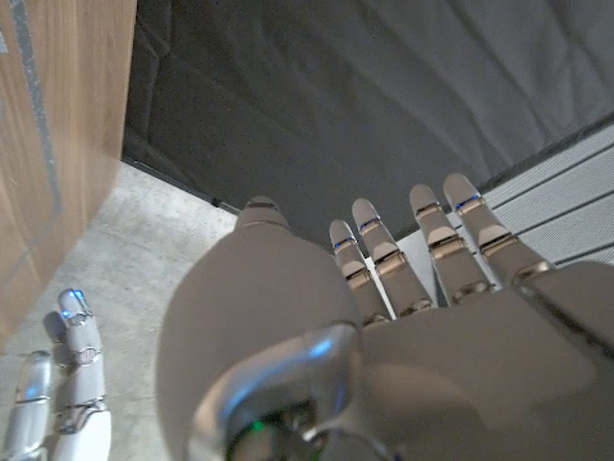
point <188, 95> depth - 26.2 inches
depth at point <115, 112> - 27.1 inches
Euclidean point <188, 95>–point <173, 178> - 11.5 inches
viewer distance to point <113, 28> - 20.7 inches
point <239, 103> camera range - 25.7 inches
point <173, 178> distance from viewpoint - 35.1 inches
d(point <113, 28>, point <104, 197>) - 17.8 inches
